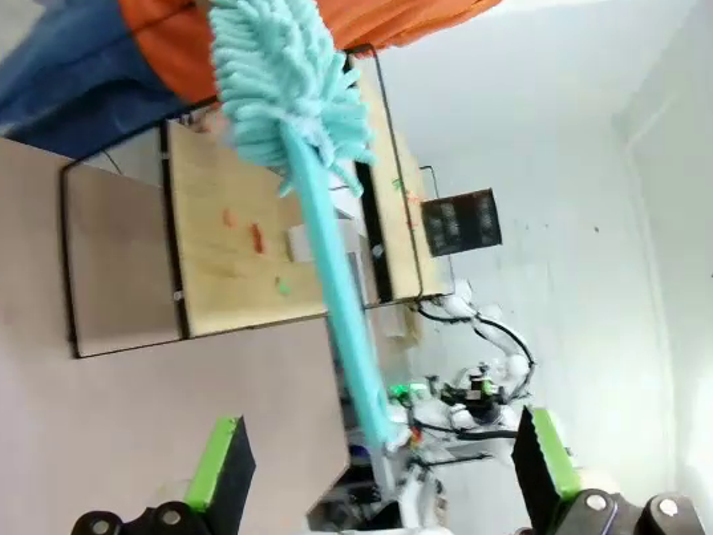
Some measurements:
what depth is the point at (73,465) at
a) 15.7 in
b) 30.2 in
a
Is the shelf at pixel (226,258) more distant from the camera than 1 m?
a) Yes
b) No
b
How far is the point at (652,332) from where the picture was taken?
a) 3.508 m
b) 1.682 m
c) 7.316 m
a
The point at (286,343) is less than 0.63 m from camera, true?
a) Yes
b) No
b
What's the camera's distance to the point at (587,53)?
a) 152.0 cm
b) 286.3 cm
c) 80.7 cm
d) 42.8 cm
b
